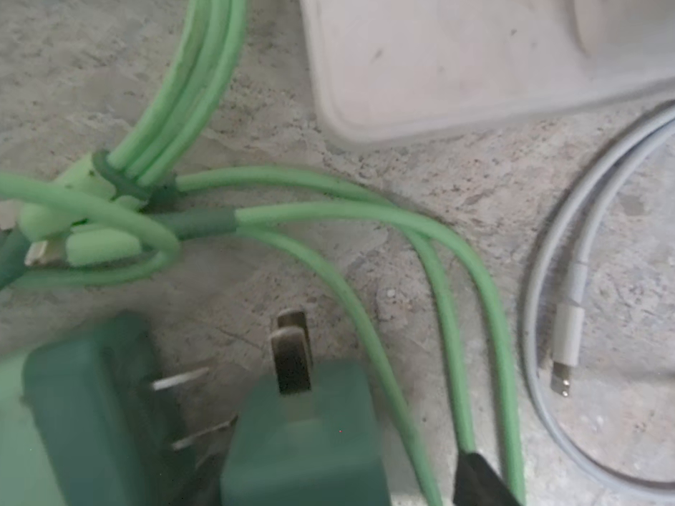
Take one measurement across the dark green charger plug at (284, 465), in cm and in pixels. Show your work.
Physical size ≈ 2.5 cm
Endpoints: (222, 474), (382, 452)
Apparent size = √((382 − 222)² + (474 − 452)²) = 162 px
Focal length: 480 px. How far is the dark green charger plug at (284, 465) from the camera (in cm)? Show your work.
Distance = focal length × physical size / apparent size = 480 × 2.5 / 162 = 7.4 cm
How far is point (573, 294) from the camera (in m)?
0.111
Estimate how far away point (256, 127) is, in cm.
11.2
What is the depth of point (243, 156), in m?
0.112
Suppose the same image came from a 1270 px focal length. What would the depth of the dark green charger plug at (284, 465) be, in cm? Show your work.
Distance = focal length × physical size / apparent size = 1270 × 2.5 / 162 = 19.6 cm
